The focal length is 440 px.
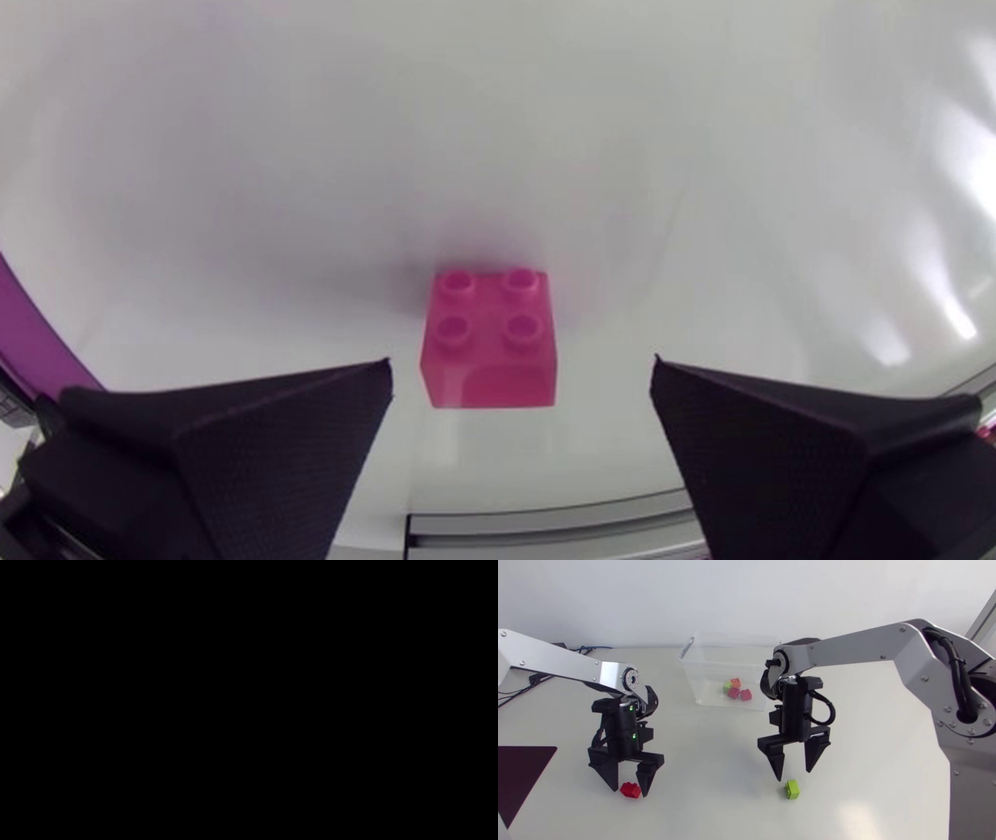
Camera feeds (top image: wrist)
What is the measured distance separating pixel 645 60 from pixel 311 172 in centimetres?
8.3

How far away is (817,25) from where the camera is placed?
0.070 m

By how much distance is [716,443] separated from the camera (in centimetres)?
7.5

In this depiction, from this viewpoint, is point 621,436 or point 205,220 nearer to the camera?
point 205,220

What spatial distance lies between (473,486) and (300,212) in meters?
0.177

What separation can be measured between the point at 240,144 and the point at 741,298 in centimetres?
15.4

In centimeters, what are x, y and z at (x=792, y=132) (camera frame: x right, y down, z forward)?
(7.5, -3.7, 9.0)

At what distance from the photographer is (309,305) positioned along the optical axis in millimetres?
132

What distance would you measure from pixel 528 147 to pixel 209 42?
0.271 feet

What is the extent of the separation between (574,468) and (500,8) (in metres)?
0.203

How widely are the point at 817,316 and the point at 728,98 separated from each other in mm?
100

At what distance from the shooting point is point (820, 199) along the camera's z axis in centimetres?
10.2

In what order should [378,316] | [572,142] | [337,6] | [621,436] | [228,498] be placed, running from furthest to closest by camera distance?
[621,436]
[378,316]
[572,142]
[337,6]
[228,498]

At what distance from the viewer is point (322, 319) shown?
13.6 cm

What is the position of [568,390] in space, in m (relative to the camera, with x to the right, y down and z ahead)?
(0.026, 0.041, 0.158)

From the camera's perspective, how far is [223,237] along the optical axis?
11.5 centimetres

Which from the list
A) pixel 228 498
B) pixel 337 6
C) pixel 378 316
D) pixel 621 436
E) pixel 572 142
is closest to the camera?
pixel 228 498

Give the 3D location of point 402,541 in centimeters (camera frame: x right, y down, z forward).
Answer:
(-8.1, 21.6, 31.2)

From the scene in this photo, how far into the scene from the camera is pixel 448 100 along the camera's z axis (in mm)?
89

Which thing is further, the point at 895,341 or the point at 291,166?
the point at 895,341

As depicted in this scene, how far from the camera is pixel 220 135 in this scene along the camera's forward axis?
3.66 inches

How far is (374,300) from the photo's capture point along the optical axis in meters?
0.129

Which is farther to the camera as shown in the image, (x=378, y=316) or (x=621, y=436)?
(x=621, y=436)
